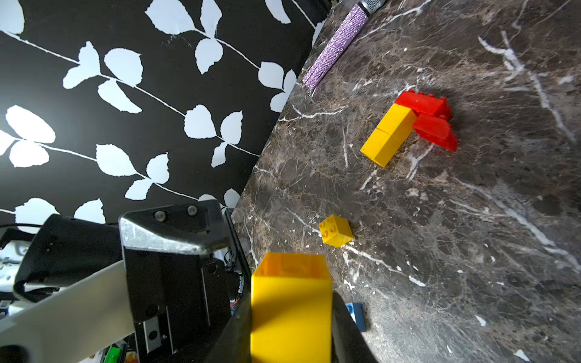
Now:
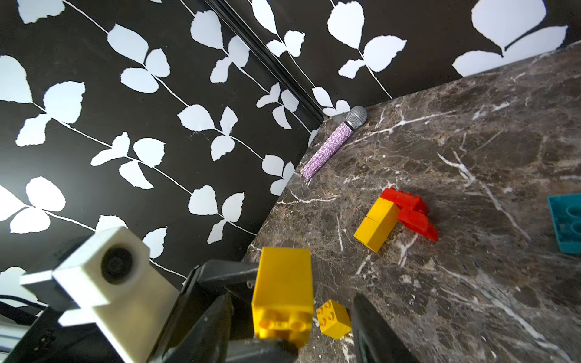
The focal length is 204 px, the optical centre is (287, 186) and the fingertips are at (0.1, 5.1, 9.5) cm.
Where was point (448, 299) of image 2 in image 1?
[455, 210]
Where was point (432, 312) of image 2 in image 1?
[436, 222]
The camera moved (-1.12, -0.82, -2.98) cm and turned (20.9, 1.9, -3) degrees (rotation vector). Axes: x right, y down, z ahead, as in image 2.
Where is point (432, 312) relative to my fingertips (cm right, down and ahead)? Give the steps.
Same point in image 1: (436, 222)
Lens distortion: small, but non-square pixels can throw off triangulation
Depth ≈ 24.4 cm
Right of the camera ≈ 17.4 cm
Down from the camera ≈ 14.0 cm
Offset = (right, down, depth) − fingertips = (17.4, 14.0, 24.4) − (0.1, 5.1, 9.5) = (17.3, 8.9, 14.9) cm
If I closed now, would that point be between the fingertips? no
